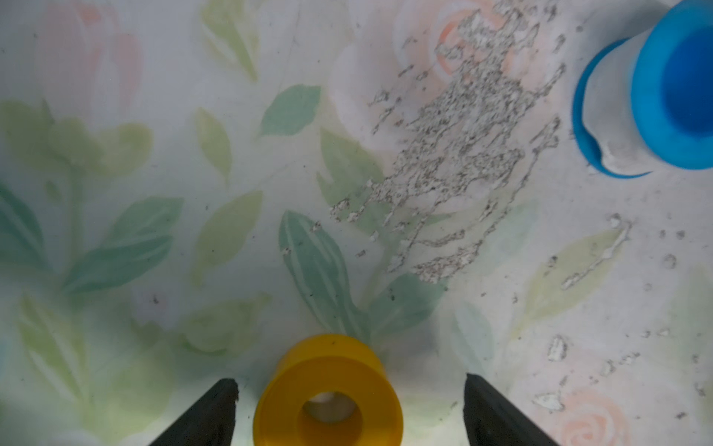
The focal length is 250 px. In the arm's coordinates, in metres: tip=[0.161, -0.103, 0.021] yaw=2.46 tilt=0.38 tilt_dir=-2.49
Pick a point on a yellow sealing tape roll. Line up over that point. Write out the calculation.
Yellow sealing tape roll: pixel (330, 363)
Where the gripper would land: (348, 380)
Error right in the picture ~ -0.008 m
Error up in the picture ~ 0.009 m
Picture right, in the arm's axes = (cos(yaw), sin(yaw)) = (cos(2.46), sin(2.46)) = (-0.777, 0.630)
Picture up, in the arm's axes = (-sin(yaw), cos(yaw)) = (-0.630, -0.777)
Move = error right * picture right + error up * picture up = -0.008 * (-0.777, 0.630) + 0.009 * (-0.630, -0.777) = (0.001, -0.012) m
Goal = tip + move = (0.161, -0.103) + (0.001, -0.012) = (0.162, -0.115) m
Distance to move = sqrt(0.001**2 + (-0.012)**2) = 0.012 m
Lined up before the move (within 0.02 m)? 0.012 < 0.02, so yes
